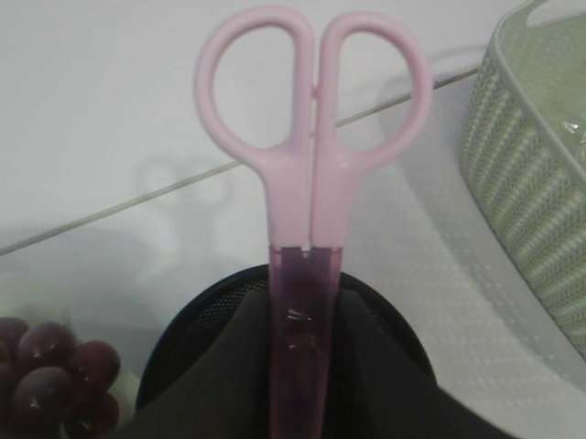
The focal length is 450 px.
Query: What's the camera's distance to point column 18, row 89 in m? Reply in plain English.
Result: It's roughly 0.308 meters from the lens.
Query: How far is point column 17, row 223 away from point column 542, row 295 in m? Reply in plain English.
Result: Approximately 0.287 meters.
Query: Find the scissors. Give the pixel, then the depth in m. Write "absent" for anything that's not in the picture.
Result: column 311, row 165, 0.102 meters
